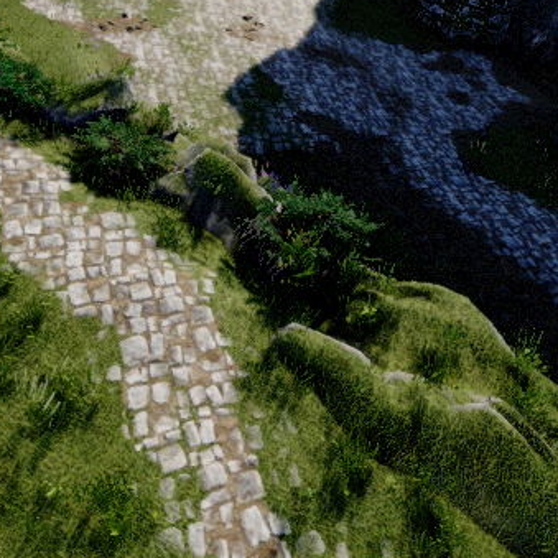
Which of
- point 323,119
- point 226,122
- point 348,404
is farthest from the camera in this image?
point 323,119

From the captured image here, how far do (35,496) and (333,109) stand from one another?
49.0 feet

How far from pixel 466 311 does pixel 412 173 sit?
27.0 feet

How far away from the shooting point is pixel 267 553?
22.8 feet

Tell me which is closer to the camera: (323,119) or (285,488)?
(285,488)

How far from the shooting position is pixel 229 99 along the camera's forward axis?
16.8 meters

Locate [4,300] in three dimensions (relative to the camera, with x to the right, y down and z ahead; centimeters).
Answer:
(-425, 29, 818)

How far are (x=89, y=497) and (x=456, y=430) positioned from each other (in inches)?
203

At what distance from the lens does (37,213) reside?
9420 mm

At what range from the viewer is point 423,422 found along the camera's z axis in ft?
26.8

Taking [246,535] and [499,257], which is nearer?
[246,535]

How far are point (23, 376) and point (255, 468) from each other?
11.5ft

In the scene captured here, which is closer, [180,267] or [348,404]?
[348,404]

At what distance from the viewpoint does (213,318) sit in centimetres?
890

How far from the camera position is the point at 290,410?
817cm

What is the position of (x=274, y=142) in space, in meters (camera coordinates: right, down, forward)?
(-0.16, -4.31, 16.01)

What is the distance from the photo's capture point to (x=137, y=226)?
973cm

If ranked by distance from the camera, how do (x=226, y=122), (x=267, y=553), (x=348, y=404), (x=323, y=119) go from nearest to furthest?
(x=267, y=553) → (x=348, y=404) → (x=226, y=122) → (x=323, y=119)

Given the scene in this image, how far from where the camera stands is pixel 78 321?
27.2 ft

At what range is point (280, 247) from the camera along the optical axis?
10.2m

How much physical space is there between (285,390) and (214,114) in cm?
1063

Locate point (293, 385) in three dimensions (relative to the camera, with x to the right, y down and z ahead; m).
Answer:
(0.22, 1.60, 8.43)

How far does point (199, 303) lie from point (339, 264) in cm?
262
